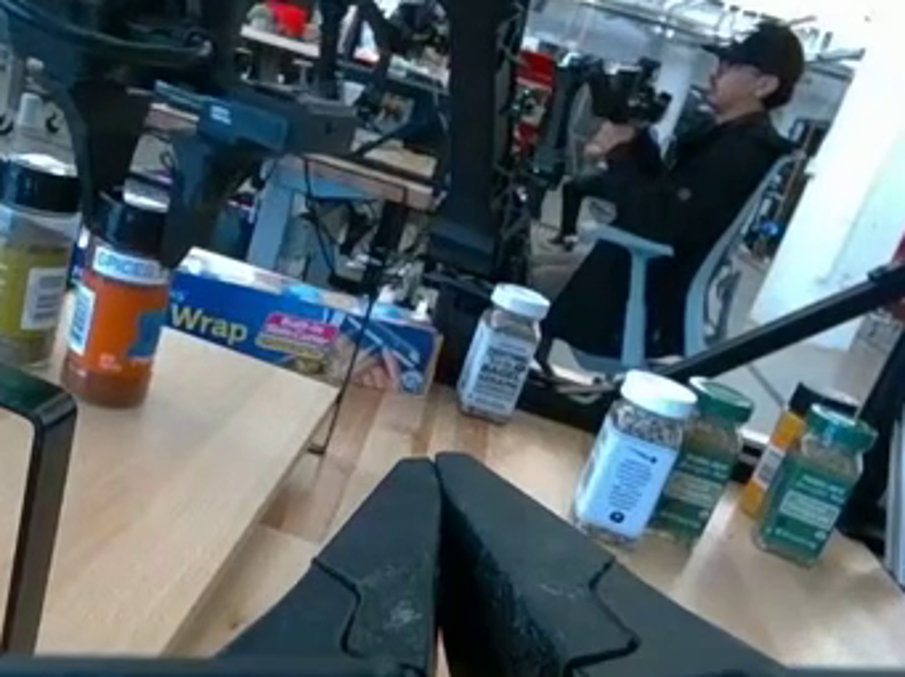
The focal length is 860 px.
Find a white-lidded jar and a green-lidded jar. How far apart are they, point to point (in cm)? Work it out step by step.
White-lidded jar: at (508, 335), depth ≈ 68.2 cm
Green-lidded jar: at (813, 484), depth ≈ 61.0 cm
Gap in the image plane ≈ 23.1 cm
Depth gap = 68.2 - 61.0 = 7.2 cm
Total distance = sqrt(gap in the image plane^2 + depth gap^2) = sqrt(23.1^2 + 7.2^2) = 24.2 cm
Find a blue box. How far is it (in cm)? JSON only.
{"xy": [242, 309], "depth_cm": 67.2}
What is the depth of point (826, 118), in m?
4.096
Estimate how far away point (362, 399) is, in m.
0.669
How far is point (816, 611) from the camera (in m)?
0.554
